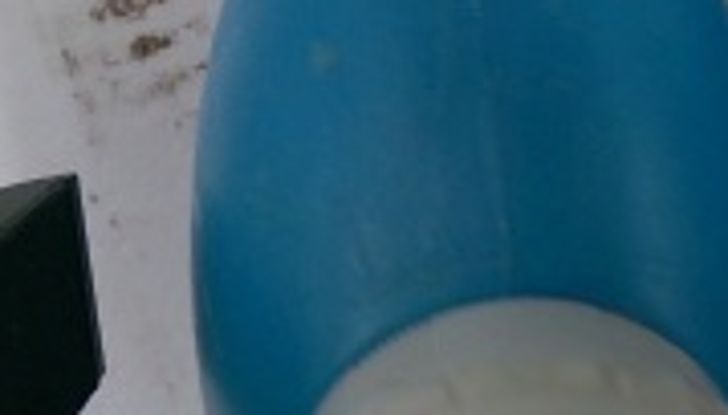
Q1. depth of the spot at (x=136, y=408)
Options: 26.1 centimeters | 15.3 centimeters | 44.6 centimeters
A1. 26.1 centimeters

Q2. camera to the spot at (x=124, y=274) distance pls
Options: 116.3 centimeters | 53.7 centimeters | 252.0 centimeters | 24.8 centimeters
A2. 24.8 centimeters

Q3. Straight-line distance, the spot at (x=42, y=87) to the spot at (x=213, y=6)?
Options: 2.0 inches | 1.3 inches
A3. 2.0 inches

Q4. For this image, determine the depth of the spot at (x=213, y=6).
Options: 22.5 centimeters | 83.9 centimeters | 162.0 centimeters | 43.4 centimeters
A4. 22.5 centimeters

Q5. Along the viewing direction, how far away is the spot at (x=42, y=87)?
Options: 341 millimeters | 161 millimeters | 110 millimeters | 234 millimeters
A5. 234 millimeters

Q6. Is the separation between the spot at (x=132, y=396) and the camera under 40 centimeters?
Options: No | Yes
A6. Yes

